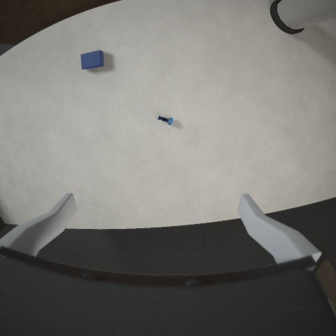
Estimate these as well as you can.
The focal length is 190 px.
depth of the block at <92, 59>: 0.304 m.
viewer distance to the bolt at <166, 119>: 0.365 m.
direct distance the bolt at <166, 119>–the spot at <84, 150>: 0.206 m.
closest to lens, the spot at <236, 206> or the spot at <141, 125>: The spot at <141, 125>.
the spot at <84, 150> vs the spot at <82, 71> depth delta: 0.078 m.
